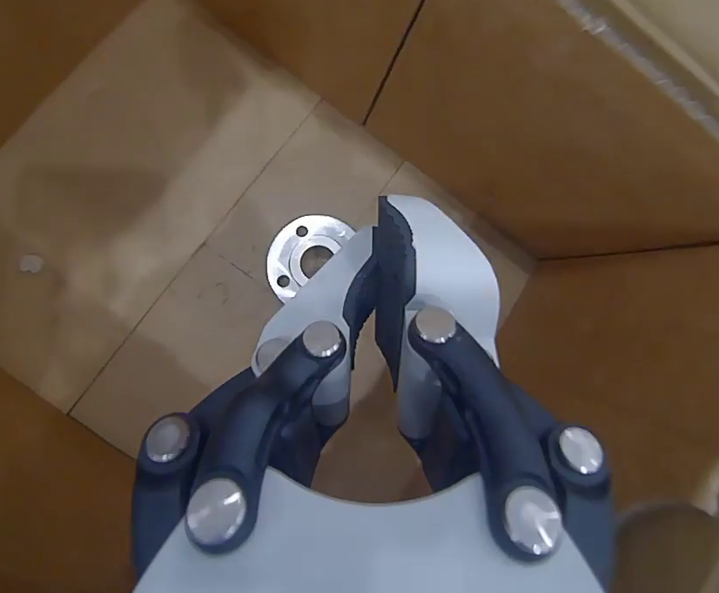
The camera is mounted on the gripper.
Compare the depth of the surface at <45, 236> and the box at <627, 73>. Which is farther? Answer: The more distant is the surface at <45, 236>.
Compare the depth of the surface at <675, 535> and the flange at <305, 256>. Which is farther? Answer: The more distant is the flange at <305, 256>.
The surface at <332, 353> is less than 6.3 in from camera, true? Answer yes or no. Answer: yes
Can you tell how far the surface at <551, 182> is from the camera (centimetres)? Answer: Roughly 17.5 cm from the viewpoint.
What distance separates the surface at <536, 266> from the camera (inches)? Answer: It's roughly 10.3 in from the lens.
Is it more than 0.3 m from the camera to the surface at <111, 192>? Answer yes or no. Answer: no
